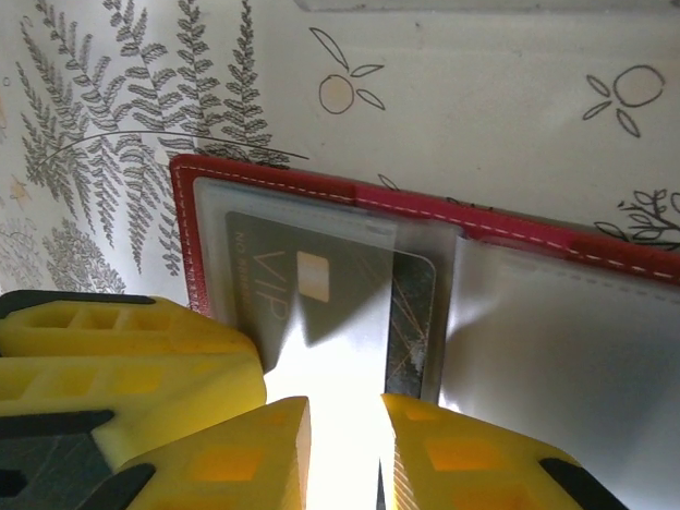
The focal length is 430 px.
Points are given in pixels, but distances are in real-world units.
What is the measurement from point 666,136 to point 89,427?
0.338ft

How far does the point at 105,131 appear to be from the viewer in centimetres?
14.2

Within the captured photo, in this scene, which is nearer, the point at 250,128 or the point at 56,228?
the point at 250,128

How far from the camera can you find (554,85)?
65 mm

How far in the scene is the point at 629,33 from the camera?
5.8 centimetres

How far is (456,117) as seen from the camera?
0.076 m

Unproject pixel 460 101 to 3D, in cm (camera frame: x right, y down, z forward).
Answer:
(2.1, -2.7, 7.4)

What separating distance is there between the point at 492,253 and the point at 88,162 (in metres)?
0.148

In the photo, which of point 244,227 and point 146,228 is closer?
point 244,227

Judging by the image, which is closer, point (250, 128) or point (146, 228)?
point (250, 128)

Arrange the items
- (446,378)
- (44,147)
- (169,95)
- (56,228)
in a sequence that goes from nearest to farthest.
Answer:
(446,378) < (169,95) < (44,147) < (56,228)

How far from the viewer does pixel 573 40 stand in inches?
2.44

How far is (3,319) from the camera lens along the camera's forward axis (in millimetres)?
105

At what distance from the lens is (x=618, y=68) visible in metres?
0.060

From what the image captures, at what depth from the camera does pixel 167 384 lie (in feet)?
0.293

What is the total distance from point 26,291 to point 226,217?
2.45 inches

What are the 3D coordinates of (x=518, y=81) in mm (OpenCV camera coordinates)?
(29, -28, 68)

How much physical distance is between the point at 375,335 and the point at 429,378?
16 millimetres

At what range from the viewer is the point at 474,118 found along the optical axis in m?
0.074

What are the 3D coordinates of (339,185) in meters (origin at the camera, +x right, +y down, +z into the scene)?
(0.000, -0.015, 0.094)

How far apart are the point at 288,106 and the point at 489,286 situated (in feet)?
0.191

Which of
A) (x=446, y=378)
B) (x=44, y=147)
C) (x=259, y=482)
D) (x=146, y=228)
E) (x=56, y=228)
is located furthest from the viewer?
(x=56, y=228)

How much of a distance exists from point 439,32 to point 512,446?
0.227 ft
